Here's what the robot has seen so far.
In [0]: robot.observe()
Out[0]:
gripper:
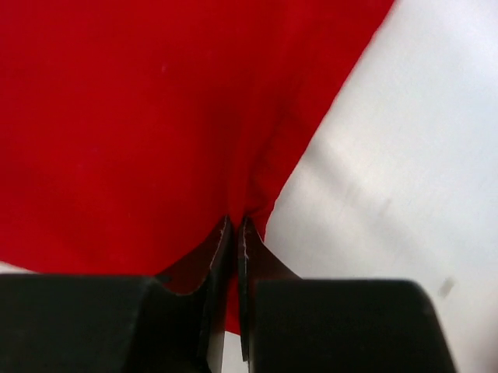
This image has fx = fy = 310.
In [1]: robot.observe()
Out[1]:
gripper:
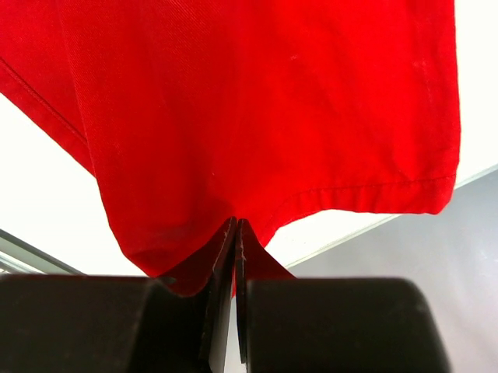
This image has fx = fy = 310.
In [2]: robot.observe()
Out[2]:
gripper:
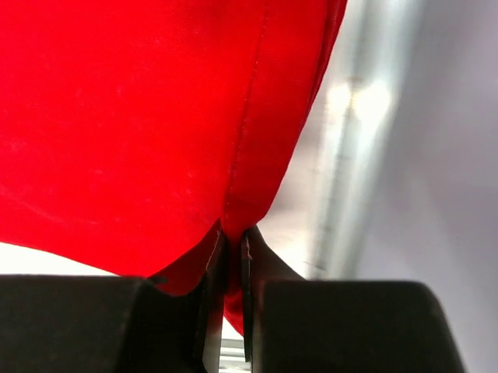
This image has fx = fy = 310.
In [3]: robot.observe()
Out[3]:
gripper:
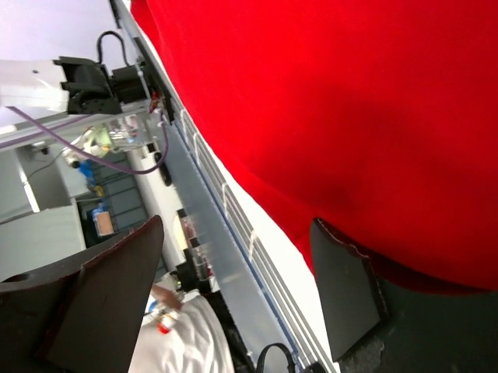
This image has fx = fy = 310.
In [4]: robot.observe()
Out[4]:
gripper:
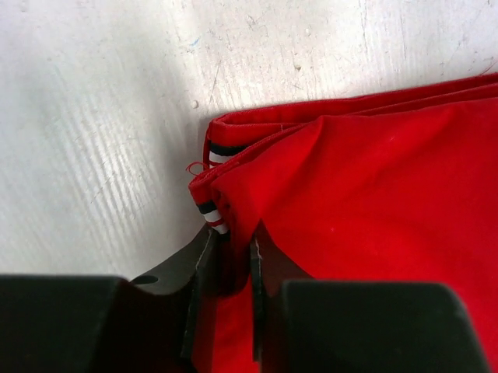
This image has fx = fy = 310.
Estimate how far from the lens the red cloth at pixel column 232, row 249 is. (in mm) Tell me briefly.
The depth is 121 millimetres.
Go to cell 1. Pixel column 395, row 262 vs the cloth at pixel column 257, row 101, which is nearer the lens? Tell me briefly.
Pretty sure it's the cloth at pixel column 257, row 101.
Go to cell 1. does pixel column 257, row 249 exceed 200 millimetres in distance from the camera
no
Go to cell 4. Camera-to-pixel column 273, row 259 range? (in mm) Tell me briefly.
Looks like 93 millimetres.
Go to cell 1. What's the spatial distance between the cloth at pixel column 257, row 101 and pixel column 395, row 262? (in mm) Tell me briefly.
Close to 173 millimetres.
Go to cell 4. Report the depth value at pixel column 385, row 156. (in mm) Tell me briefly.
Maybe 141 millimetres.
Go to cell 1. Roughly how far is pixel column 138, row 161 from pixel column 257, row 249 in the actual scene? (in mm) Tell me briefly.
The distance is about 73 millimetres.
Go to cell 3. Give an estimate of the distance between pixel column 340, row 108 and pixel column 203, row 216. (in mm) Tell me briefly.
484 millimetres
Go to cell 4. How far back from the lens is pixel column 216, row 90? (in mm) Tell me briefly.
It's 150 millimetres away.
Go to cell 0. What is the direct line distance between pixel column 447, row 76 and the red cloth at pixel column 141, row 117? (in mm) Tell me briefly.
Roughly 136 millimetres.
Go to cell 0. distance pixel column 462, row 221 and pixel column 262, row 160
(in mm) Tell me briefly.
It's about 100 millimetres.
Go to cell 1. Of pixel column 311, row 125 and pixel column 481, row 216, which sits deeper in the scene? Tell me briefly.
pixel column 481, row 216
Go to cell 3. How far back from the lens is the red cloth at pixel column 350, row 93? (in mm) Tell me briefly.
103 millimetres.
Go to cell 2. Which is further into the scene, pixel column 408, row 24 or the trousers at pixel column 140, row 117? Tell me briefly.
That would be the trousers at pixel column 140, row 117.
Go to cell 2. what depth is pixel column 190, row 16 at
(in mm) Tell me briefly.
147 millimetres from the camera.
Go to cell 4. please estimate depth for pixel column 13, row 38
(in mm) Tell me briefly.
I'd say 126 millimetres.
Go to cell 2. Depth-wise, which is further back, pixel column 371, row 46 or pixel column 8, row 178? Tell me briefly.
Pixel column 8, row 178 is further.
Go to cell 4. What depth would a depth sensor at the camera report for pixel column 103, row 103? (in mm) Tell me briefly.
It's roughly 140 millimetres from the lens.
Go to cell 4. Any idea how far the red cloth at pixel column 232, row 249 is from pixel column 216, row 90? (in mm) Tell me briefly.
That's roughly 78 millimetres.
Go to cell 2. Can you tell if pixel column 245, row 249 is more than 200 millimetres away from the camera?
no
